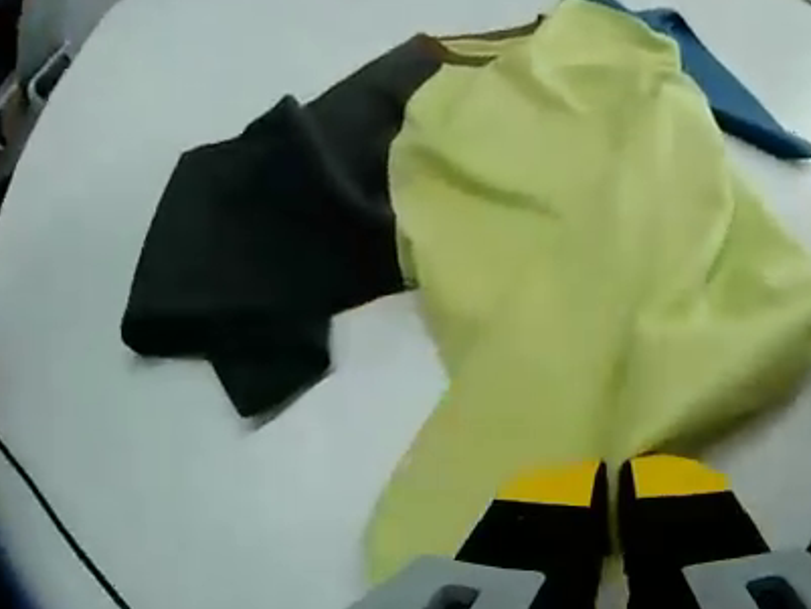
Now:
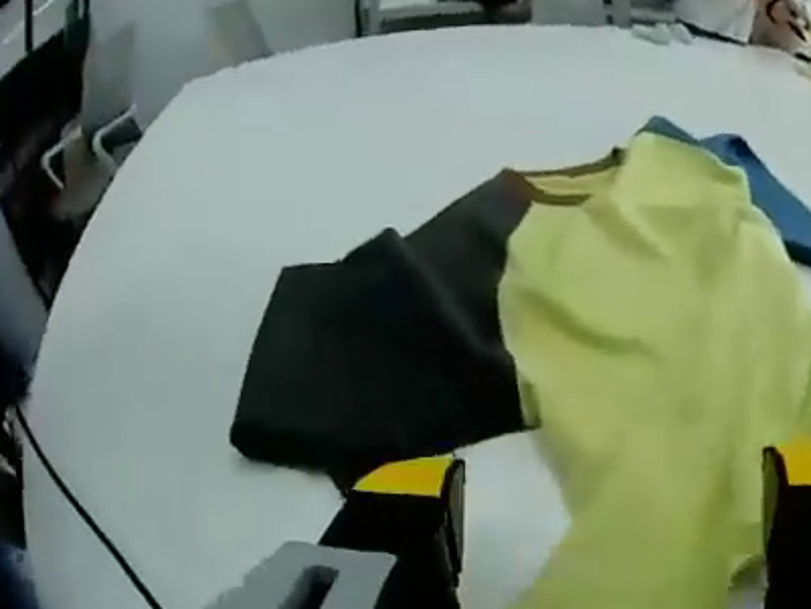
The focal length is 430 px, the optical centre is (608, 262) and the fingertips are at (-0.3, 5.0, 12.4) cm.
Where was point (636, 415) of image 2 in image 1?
[525, 274]
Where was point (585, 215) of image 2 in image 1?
[493, 72]
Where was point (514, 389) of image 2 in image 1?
[393, 247]
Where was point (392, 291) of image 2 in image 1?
[283, 159]
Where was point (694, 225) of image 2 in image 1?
[610, 83]
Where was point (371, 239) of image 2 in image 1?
[270, 109]
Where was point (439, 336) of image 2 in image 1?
[327, 203]
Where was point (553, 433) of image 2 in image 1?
[433, 293]
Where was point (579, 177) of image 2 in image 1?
[497, 41]
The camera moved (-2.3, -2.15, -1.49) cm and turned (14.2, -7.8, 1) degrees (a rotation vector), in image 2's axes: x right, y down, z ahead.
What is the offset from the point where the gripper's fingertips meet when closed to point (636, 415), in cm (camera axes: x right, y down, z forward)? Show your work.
Same point in image 1: (525, 274)
Lens distortion: small
With the camera's turn undone = (525, 274) rotated by (-14.2, 7.8, -1) degrees = (584, 384)
Shift in x = 584 − 636 = -52 px
Pixels from centre = 584 − 608 = -24 px
Depth = (focal length × move right − pixels from centre × move ahead) ÷ shift = (430 × (-2.3) − (-24) × (-1.49)) ÷ (-52) = (-989 − 35.76) ÷ (-52) = -1024.76 ÷ (-52) = 19.7 cm
Right of the camera ≈ 1.3 cm
Down from the camera ≈ 7.3 cm
From the fingertips = (right, down, depth) − fingertips = (1.3, 7.3, 19.7) − (-0.3, 5.0, 12.4) = (1.6, 2.3, 7.3) cm
If I closed now, would that point be between the fingertips? no
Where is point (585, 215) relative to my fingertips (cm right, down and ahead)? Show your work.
Same point in image 1: (493, 72)
Lens distortion: too large to triangulate
Estimated depth ≈ 29.9 cm
Right of the camera = (x − centre x) × depth ÷ focal length = (585 − 608) × 29.9 ÷ 430 = -1.6 cm
Down from the camera = (y − centre y) × depth ÷ focal length = (215 − 262) × 29.9 ÷ 430 = -3.3 cm
From the fingertips = (right, down, depth) − fingertips = (-1.6, -3.3, 29.9) − (-0.3, 5.0, 12.4) = (-1.3, -8.3, 17.5) cm
If I closed now, would that point be between the fingertips? no
